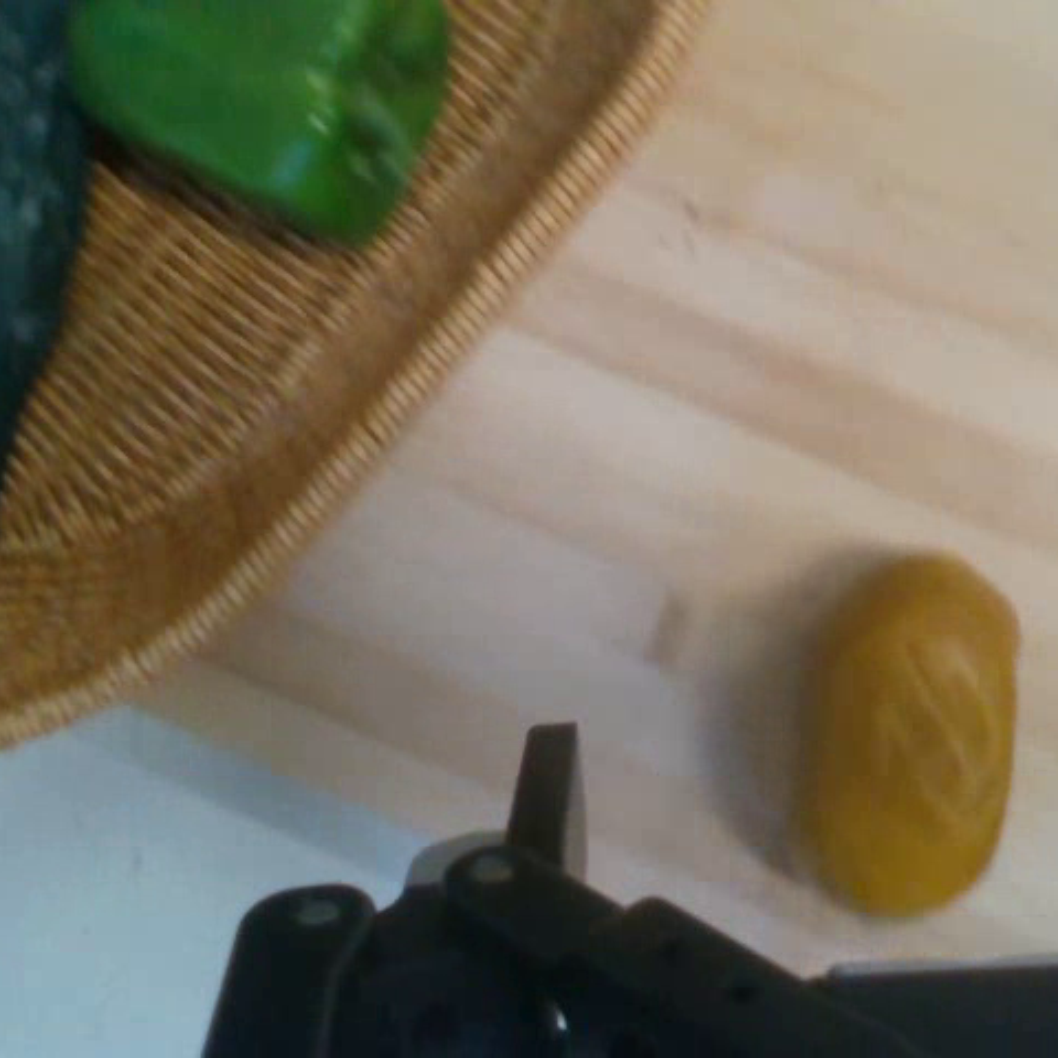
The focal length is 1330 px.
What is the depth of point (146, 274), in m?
0.354
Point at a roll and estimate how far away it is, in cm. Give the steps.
Pixel: (915, 735)
Edge pixels: (893, 915), (924, 555)
Size in the image = sqrt((924 - 893)^2 + (915 - 555)^2) = 361 px
True size ≈ 8.6 cm
Depth = focal length * true size / size in the image = 1330 * 8.6 / 361 = 31.7 cm
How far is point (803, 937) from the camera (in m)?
0.357
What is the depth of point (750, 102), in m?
0.351
